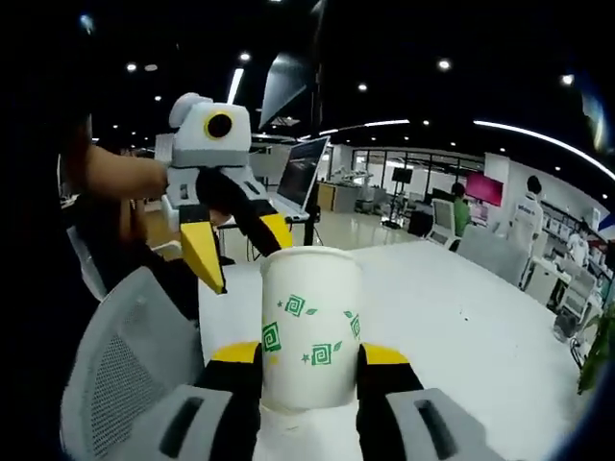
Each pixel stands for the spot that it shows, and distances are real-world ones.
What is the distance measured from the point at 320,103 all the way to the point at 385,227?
13.526 feet

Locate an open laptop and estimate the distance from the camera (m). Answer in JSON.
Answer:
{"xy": [300, 173], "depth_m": 0.649}

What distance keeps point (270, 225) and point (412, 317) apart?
0.437 meters

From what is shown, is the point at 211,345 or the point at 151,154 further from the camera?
the point at 151,154

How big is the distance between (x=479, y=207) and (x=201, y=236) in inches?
128.19

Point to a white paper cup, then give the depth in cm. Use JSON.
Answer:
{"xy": [310, 327], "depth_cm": 8.9}

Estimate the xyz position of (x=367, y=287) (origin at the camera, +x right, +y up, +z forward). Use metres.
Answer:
(0.166, -0.111, 0.545)

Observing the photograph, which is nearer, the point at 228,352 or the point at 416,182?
the point at 228,352

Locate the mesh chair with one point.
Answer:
(125, 375)

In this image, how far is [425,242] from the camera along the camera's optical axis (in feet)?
3.473

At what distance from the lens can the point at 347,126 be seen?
4.557m

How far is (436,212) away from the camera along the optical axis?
1764mm

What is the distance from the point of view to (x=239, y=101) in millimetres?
3359

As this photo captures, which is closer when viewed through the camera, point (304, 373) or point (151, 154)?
point (304, 373)

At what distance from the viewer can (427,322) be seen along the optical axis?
0.411 meters

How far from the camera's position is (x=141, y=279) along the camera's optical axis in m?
0.224

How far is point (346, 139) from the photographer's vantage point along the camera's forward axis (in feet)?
17.697

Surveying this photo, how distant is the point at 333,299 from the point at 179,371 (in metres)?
0.283

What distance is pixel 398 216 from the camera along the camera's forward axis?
470.3 cm

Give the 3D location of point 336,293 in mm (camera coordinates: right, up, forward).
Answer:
(14, -23, 100)
